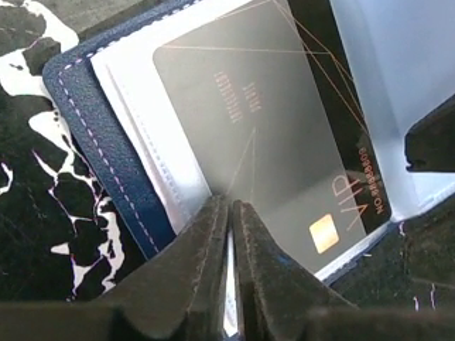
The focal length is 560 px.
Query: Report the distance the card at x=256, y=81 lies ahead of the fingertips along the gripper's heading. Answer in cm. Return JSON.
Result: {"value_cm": 2.7}
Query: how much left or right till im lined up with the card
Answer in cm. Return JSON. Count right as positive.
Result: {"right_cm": 0.7}
